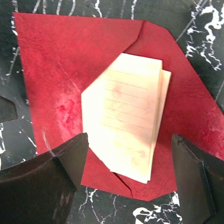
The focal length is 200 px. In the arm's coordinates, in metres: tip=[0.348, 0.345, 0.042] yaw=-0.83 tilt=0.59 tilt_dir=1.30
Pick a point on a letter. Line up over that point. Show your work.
Letter: pixel (125, 117)
Spot straight below the gripper: (136, 127)
Error right in the picture ≈ -0.010 m
Error up in the picture ≈ 0.007 m
Picture right, in the arm's axes = (cos(yaw), sin(yaw)) = (cos(-0.83), sin(-0.83)) = (0.675, -0.738)
Picture up, in the arm's axes = (-sin(yaw), cos(yaw)) = (0.738, 0.675)
Move = error right × picture right + error up × picture up = -0.010 × (0.675, -0.738) + 0.007 × (0.738, 0.675) = (-0.002, 0.012) m
Target = tip + move = (0.348, 0.345) + (-0.002, 0.012) = (0.346, 0.357) m
Distance to move = √((-0.002)² + 0.012²) = 0.012 m
Lined up before the move (within 0.02 m)? 0.012 < 0.02, so yes
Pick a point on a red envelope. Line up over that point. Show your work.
Red envelope: pixel (52, 56)
Spot straight below the gripper: (136, 127)
Error right in the picture ≈ -0.072 m
Error up in the picture ≈ 0.054 m
Picture right, in the arm's axes = (cos(yaw), sin(yaw)) = (cos(-0.83), sin(-0.83)) = (0.675, -0.738)
Picture up, in the arm's axes = (-sin(yaw), cos(yaw)) = (0.738, 0.675)
Move = error right × picture right + error up × picture up = -0.072 × (0.675, -0.738) + 0.054 × (0.738, 0.675) = (-0.009, 0.090) m
Target = tip + move = (0.348, 0.345) + (-0.009, 0.090) = (0.339, 0.435) m
Distance to move = √((-0.009)² + 0.090²) = 0.090 m
Lined up before the move (within 0.02 m)? 0.090 ≥ 0.02, so no
